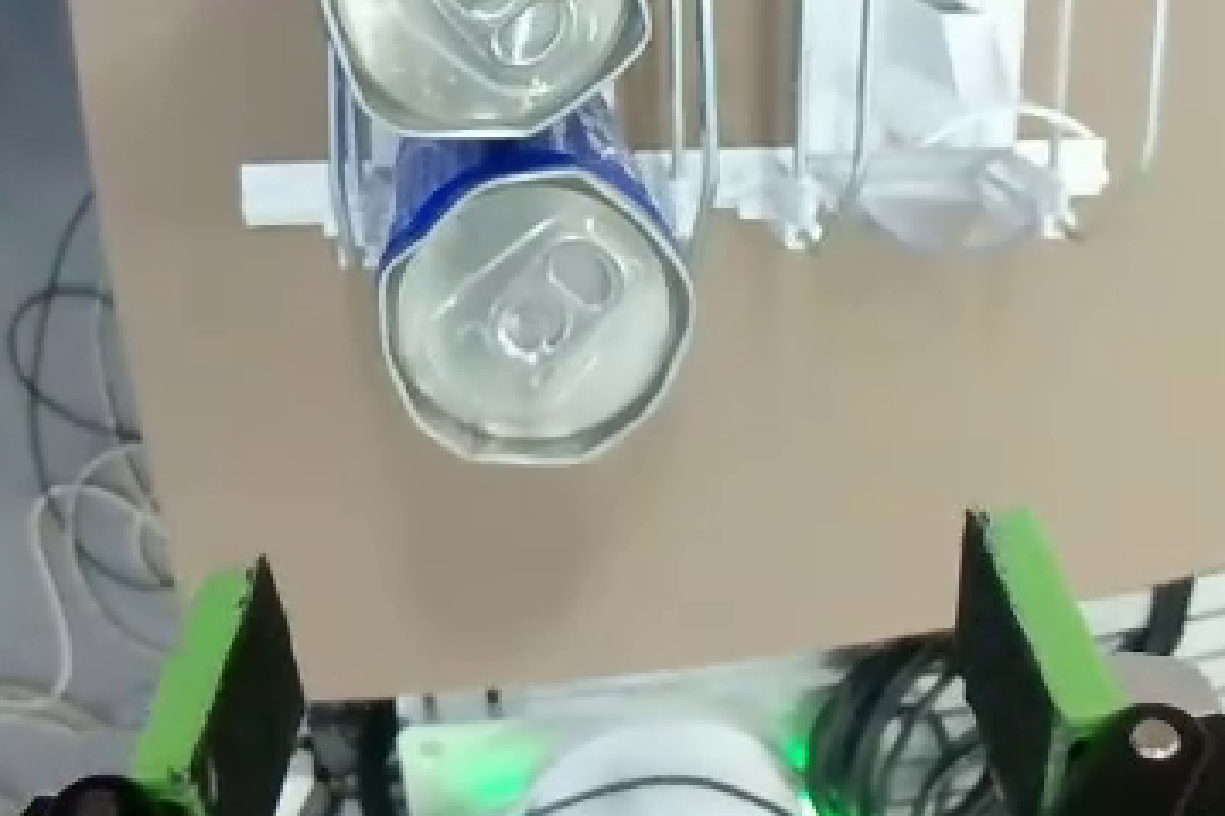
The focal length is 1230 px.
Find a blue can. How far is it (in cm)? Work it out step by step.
Location: (537, 281)
Edge pixels: (500, 142), (568, 462)
Span in the image = √((568 − 500)² + (462 − 142)²) = 327 px
Actual span ≈ 5.5 cm
Distance from the camera = focal length × actual span / span in the image = 1230 × 5.5 / 327 = 20.7 cm
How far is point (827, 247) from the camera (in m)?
0.352
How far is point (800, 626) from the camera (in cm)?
39.3
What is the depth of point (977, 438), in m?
0.377
